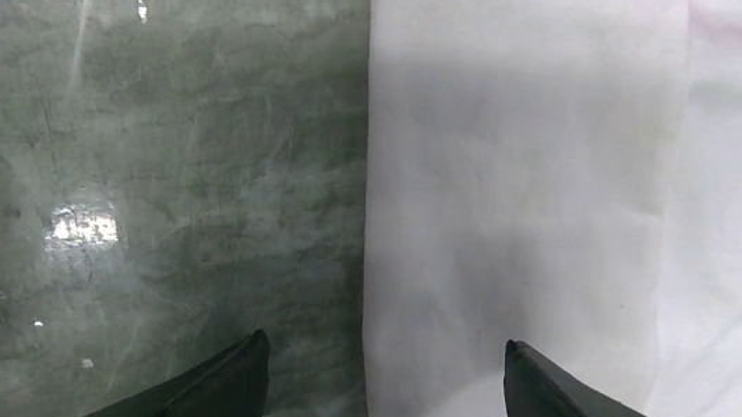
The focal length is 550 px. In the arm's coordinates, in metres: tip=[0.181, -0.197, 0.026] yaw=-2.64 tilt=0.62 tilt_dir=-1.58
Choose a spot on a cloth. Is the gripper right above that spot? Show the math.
Cloth: pixel (611, 184)
Going straight down, the gripper lands at: (368, 325)
Gap right in the image: about 0.079 m
Gap up in the image: about 0.040 m
Image right, in the arm's axes = (cos(yaw), sin(yaw)) = (cos(-2.64), sin(-2.64)) = (-0.877, -0.481)
Image up, in the arm's axes = (-sin(yaw), cos(yaw)) = (0.481, -0.877)
Move = gap right * image right + gap up * image up = 0.079 * (-0.877, -0.481) + 0.040 * (0.481, -0.877) = (-0.050, -0.073) m
Goal = tip + move = (0.181, -0.197) + (-0.050, -0.073) = (0.131, -0.270) m
Length of the move = sqrt((-0.050)^2 + (-0.073)^2) = 0.088 m
Lined up (within 0.02 m)? 0.088 >= 0.02, so no
